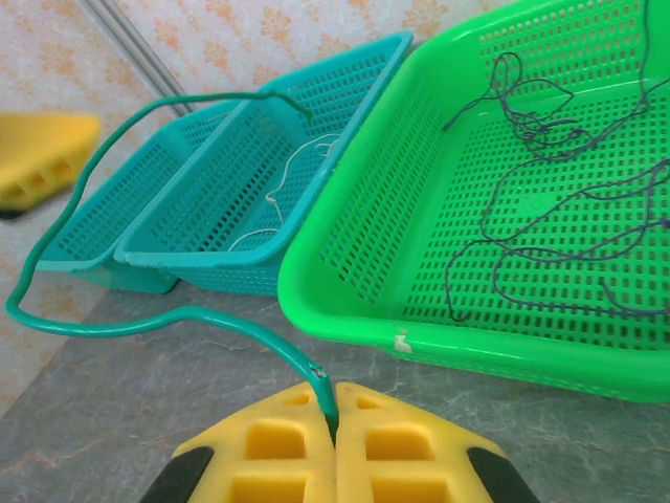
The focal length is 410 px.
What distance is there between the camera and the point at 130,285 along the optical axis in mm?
536

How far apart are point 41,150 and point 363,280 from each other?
22.1 cm

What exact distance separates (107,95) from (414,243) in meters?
0.625

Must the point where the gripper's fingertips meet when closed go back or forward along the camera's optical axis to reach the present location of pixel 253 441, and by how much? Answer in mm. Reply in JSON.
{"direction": "back", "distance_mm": 25}

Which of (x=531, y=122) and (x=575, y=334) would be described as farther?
(x=531, y=122)

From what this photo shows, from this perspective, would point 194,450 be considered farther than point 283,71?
No

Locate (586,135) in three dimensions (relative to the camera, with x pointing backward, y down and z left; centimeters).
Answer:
(-35.5, -9.8, -21.6)

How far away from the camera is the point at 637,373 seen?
0.458ft

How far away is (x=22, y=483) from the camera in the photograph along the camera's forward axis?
421 millimetres

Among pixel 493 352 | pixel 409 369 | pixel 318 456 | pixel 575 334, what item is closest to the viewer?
pixel 318 456

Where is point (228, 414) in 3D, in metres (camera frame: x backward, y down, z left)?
(-0.348, 0.142, 0.094)

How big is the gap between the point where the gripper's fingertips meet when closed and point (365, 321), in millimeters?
121

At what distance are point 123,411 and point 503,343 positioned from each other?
407 millimetres

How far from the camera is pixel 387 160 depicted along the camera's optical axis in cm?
36.4

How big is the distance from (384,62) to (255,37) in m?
0.237

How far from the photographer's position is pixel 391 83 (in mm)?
397

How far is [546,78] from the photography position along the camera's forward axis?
1.324ft

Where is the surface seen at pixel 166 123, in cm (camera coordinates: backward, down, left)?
(-78.1, -23.9, 33.1)

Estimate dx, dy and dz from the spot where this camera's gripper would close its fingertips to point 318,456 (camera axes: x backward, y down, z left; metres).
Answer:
(0.032, -0.004, 0.003)

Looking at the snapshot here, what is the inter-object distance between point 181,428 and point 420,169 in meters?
0.326

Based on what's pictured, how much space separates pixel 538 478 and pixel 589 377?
0.100 m

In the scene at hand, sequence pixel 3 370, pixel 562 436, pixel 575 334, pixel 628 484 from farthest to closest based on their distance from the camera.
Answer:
pixel 3 370 > pixel 575 334 > pixel 562 436 > pixel 628 484

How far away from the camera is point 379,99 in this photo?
38.6 centimetres

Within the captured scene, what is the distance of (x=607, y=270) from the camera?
264mm

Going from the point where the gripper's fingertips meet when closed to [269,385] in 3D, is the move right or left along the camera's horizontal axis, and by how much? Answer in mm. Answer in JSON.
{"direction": "left", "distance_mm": 60}

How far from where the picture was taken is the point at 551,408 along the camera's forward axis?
0.765ft

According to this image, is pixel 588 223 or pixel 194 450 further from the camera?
pixel 588 223
